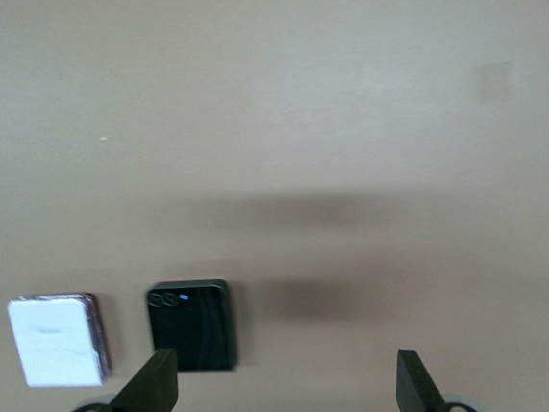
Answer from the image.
the black phone at [189, 323] width	7.5 centimetres.
3D dist the black phone at [189, 323] to the lilac phone at [59, 342]	12.3 centimetres.
